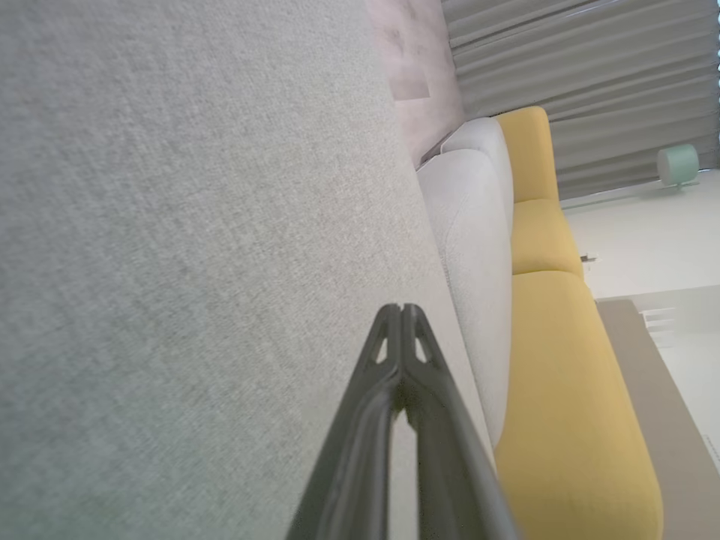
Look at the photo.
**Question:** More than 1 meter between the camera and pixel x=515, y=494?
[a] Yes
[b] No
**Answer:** b

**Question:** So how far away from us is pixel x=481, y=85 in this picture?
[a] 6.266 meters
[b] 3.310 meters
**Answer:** b

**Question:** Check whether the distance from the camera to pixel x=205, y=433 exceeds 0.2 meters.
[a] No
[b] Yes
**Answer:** a

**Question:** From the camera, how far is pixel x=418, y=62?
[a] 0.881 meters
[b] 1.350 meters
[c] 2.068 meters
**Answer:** c

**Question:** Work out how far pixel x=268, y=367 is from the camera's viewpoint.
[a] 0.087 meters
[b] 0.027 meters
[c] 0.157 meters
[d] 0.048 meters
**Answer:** c

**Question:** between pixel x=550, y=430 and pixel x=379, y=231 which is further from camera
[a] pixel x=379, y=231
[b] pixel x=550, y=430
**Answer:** b

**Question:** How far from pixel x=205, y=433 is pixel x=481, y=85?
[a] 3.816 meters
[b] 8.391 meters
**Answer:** a

